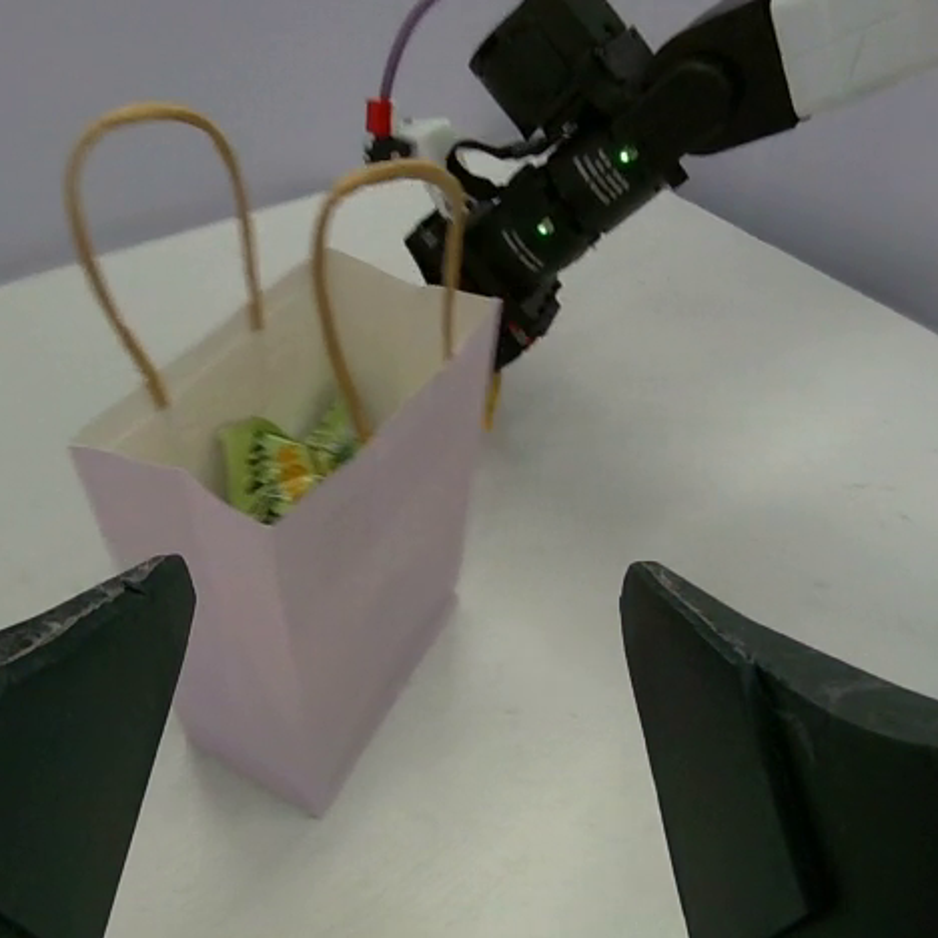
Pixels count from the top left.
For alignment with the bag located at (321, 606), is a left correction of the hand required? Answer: yes
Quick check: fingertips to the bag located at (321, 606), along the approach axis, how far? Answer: 6.3 centimetres
